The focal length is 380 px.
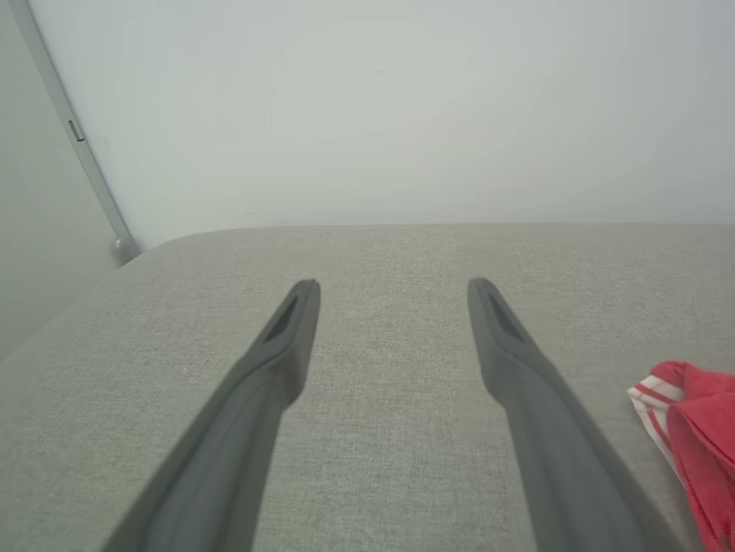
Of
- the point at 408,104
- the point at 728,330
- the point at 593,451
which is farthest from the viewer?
the point at 408,104

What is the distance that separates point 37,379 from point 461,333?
0.322 metres

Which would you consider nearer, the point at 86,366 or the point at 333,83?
the point at 86,366

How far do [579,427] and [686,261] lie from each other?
0.375m

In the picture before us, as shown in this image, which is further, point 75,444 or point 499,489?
point 75,444

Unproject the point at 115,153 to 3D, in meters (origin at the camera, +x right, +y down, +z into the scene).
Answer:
(-0.467, -0.228, 0.734)

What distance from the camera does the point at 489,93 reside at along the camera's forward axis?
53.3 cm

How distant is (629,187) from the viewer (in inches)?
21.91

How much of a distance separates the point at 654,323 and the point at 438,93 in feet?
1.449

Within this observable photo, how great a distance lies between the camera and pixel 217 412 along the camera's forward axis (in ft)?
0.231

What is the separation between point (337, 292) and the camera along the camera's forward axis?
1.114 ft

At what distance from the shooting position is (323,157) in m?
0.647

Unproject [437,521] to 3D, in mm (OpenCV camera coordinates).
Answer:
(33, 116, 177)

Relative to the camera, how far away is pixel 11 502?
0.716 feet

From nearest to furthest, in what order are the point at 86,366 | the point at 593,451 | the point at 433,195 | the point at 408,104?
the point at 593,451, the point at 86,366, the point at 408,104, the point at 433,195

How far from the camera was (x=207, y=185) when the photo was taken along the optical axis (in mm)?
728

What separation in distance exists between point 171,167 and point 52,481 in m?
0.616

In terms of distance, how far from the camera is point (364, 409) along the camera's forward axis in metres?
0.233

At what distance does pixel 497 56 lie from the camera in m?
0.505

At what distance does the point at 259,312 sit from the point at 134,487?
14.7 centimetres

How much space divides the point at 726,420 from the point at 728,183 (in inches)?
22.55

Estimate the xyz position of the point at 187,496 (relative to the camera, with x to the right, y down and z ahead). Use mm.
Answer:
(-27, 33, 59)

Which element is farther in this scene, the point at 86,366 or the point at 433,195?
the point at 433,195
